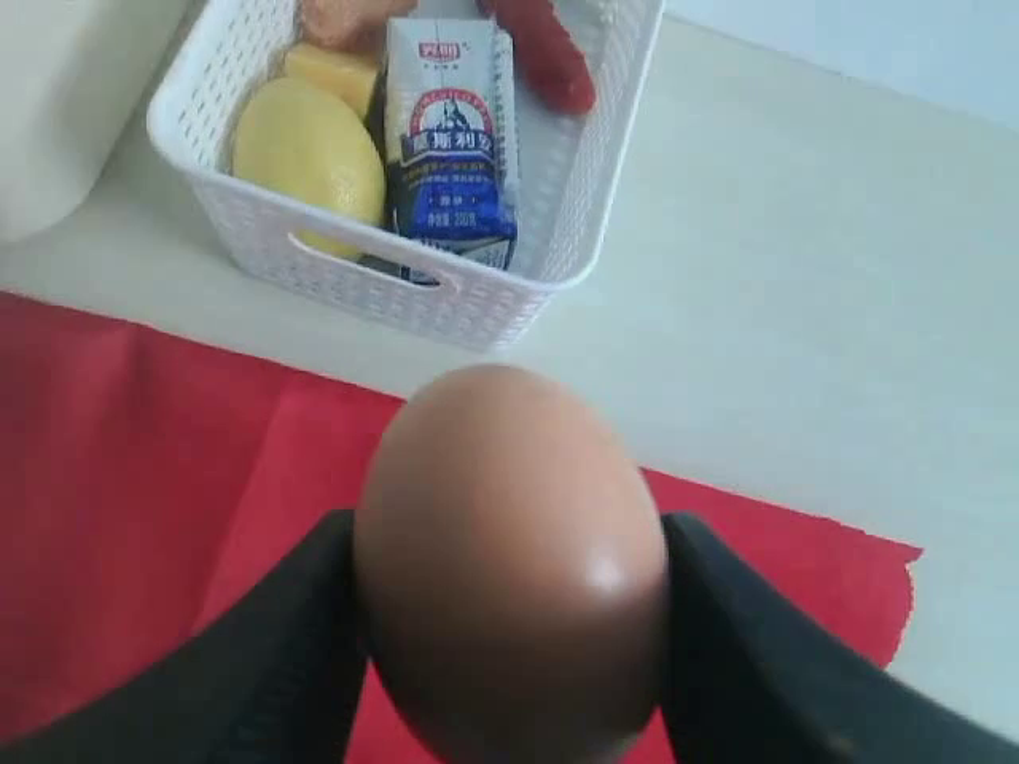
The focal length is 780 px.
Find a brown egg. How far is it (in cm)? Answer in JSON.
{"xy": [510, 565], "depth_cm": 8.9}
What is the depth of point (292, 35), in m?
0.327
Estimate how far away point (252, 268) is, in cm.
31.6
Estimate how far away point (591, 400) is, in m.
0.331
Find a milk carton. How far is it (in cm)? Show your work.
Position in the image: (452, 140)
Edge pixels: (384, 147), (516, 141)
Size in the image = sqrt((516 - 384)^2 + (147 - 141)^2) = 132 px
True size: about 5.2 cm
Distance from the camera = focal length * true size / size in the image = 780 * 5.2 / 132 = 30.7 cm
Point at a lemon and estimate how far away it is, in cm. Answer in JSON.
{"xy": [306, 147], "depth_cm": 28.4}
